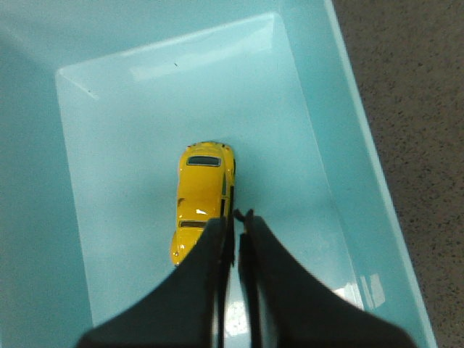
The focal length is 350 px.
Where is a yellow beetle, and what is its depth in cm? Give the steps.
Location: (206, 163)
Edges: (177, 201), (231, 207)
Size in pixels = sqrt((231 - 177)^2 + (207 - 201)^2) = 54 px
Actual size: about 4.4 cm
Depth = focal length * actual size / size in pixels = 350 * 4.4 / 54 = 28.5 cm
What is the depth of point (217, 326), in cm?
7.4
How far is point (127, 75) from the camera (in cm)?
33.7
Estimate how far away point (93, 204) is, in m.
0.318
